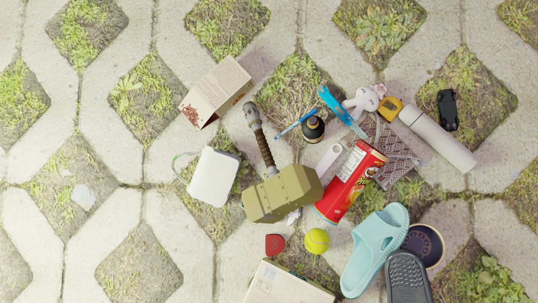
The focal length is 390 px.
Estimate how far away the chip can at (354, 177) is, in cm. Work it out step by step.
Edges: (374, 148), (322, 218)
Real span across the line of sight ≈ 22.1 cm
Apparent span = sqrt((374 - 322)^2 + (218 - 148)^2) = 87 px
Depth = focal length * real span / apparent span = 390 * 22.1 / 87 = 99.1 cm
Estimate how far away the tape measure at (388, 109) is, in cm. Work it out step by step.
Edges: (398, 99), (383, 117)
Real span across the line of sight ≈ 6.5 cm
Apparent span = sqrt((398 - 383)^2 + (117 - 99)^2) = 23 px
Depth = focal length * real span / apparent span = 390 * 6.5 / 23 = 110.2 cm
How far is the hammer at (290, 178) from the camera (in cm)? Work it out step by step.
Edges: (252, 101), (252, 222)
Real span across the line of sight ≈ 31.8 cm
Apparent span = 222 - 101 = 121 px
Depth = focal length * real span / apparent span = 390 * 31.8 / 121 = 102.5 cm
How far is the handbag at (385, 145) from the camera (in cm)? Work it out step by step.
Edges: (358, 123), (405, 174)
Real span across the line of sight ≈ 18.0 cm
Apparent span = sqrt((405 - 358)^2 + (174 - 123)^2) = 69 px
Depth = focal length * real span / apparent span = 390 * 18.0 / 69 = 101.7 cm
